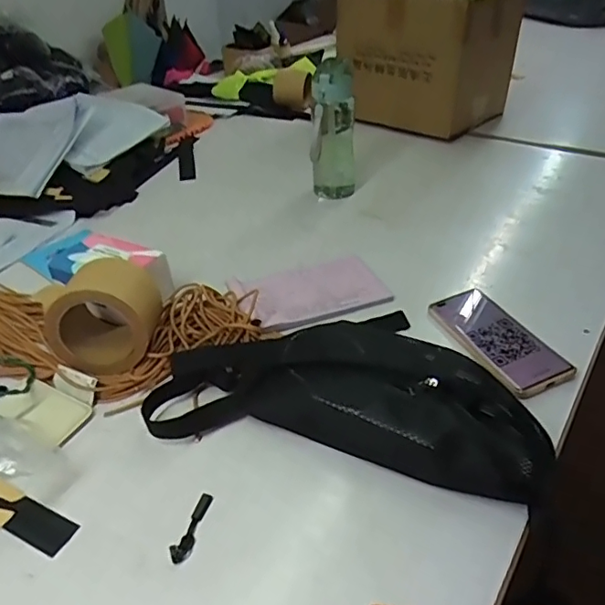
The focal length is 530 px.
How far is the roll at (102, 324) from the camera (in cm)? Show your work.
Edge pixels: (43, 307), (162, 307)
Real size ≈ 13.1 cm
Apparent size = 162 - 43 = 119 px
Depth = focal length * real size / apparent size = 530 * 13.1 / 119 = 58.3 cm
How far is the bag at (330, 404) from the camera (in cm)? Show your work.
Edge pixels: (150, 394), (553, 466)
Real size ≈ 41.6 cm
Apparent size = sqrt((553 - 150)^2 + (466 - 394)^2) = 409 px
Depth = focal length * real size / apparent size = 530 * 41.6 / 409 = 53.9 cm
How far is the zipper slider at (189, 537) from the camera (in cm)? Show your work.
Edge pixels: (212, 497), (172, 562)
Real size ≈ 6.4 cm
Apparent size = sqrt((212 - 172)^2 + (562 - 497)^2) = 76 px
Depth = focal length * real size / apparent size = 530 * 6.4 / 76 = 44.6 cm
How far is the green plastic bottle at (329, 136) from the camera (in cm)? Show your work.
Edge pixels: (331, 58), (332, 198)
Real size ≈ 23.3 cm
Apparent size = sqrt((332 - 331)^2 + (198 - 58)^2) = 140 px
Depth = focal length * real size / apparent size = 530 * 23.3 / 140 = 88.2 cm
